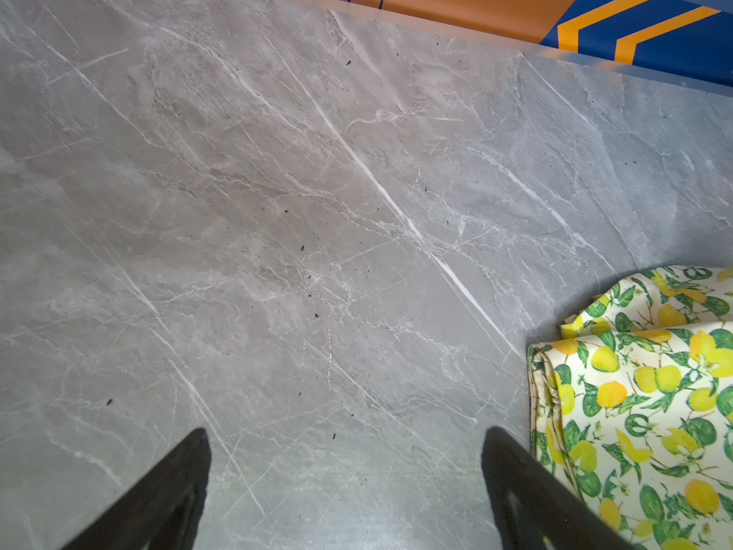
The straight-line distance between the gripper tips and the lemon-print skirt is 32.2 cm.
